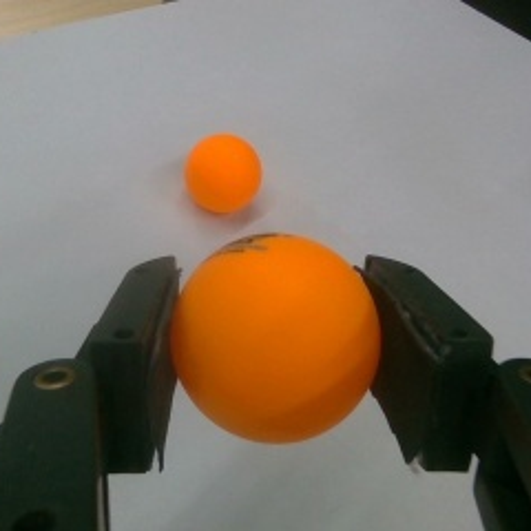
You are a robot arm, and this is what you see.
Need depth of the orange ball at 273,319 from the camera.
about 2.7in
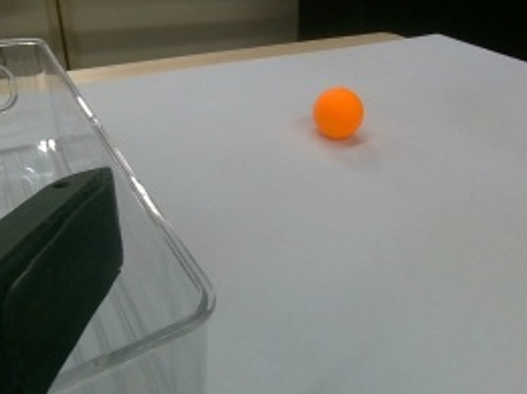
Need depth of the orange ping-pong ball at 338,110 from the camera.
about 13.1in
